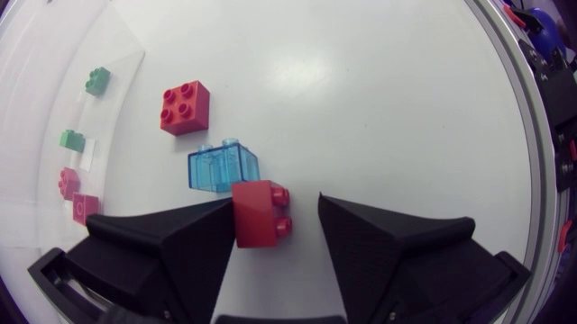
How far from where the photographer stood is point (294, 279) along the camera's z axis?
0.105 m

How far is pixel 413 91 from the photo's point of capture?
4.77 inches

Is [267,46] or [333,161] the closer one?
[333,161]

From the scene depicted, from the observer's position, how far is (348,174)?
0.381 ft

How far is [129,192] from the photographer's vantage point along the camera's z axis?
5.57 inches

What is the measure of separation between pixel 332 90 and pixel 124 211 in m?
0.200

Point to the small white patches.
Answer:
(87, 160)

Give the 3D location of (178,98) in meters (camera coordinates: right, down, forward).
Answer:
(-0.072, -0.034, 0.130)

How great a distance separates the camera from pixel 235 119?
0.139 m

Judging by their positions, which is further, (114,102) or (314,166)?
(114,102)

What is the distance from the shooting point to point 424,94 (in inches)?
4.68

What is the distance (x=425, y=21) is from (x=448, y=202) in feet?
0.553

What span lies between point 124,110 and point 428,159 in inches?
10.72

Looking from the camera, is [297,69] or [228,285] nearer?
[228,285]

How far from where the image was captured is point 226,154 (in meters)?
0.100

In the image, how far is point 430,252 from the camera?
1.39 inches

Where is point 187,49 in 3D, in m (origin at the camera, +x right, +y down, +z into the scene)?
(-0.091, -0.096, 0.170)

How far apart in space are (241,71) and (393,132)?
119mm
